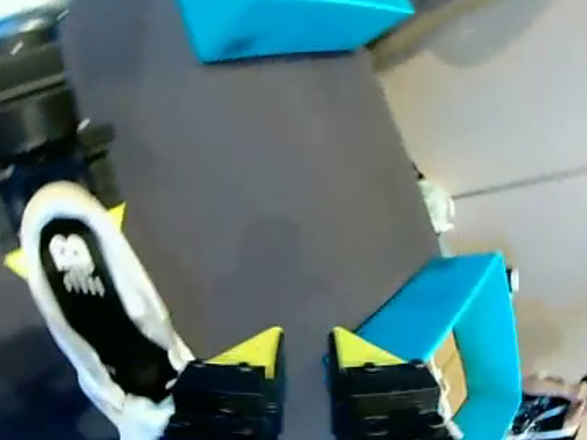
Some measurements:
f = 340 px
Ranking the shoe at pixel [98, 301] and pixel [389, 312] by depth, the farther comes out as pixel [389, 312].
The camera sees pixel [420, 340] at a depth of 372 millimeters.
Pixel [28, 335] is at a depth of 237 millimeters.
In this image, the depth of pixel [104, 15] is roughly 307 millimeters.
